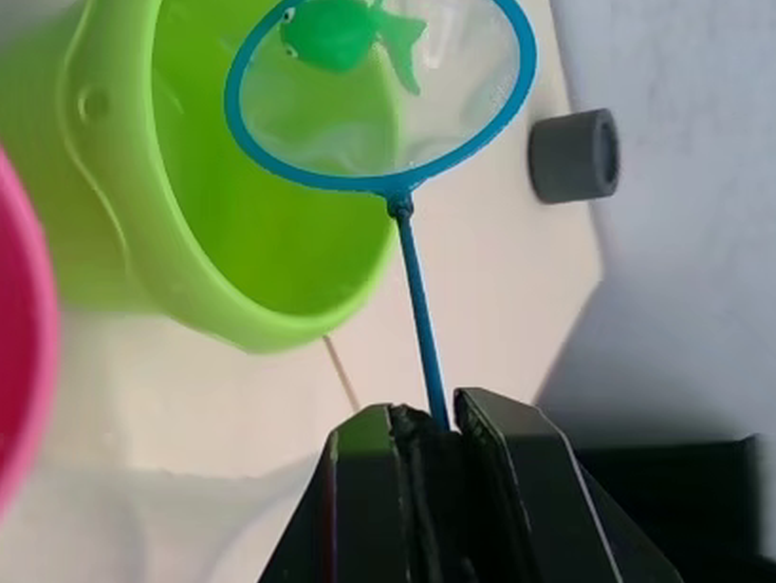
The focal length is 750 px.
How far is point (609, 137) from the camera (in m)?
0.57
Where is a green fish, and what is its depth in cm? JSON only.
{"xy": [332, 31], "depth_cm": 17.6}
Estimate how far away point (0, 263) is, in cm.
15.2
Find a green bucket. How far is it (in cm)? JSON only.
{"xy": [105, 109], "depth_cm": 16.1}
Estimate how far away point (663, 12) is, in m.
0.58
